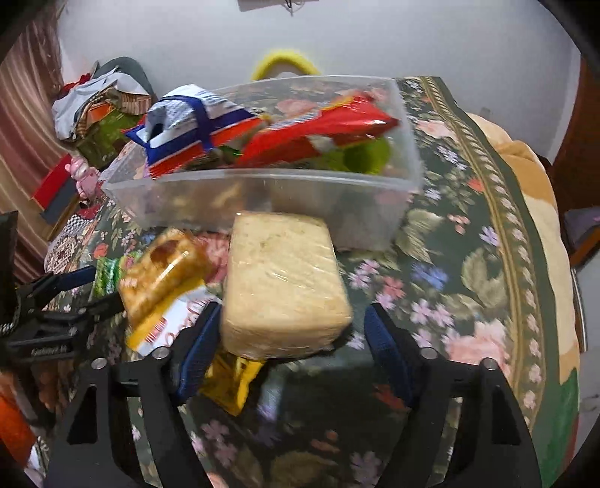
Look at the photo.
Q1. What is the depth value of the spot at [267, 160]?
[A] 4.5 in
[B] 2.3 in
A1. A

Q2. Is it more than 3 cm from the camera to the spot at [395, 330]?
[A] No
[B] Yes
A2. B

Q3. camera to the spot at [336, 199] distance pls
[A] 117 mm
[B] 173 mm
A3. A

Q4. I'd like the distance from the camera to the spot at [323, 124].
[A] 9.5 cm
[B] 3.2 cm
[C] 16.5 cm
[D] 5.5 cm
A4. A

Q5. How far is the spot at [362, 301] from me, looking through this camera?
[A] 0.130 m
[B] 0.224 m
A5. A

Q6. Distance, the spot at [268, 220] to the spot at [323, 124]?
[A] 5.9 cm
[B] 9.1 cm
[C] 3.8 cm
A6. A

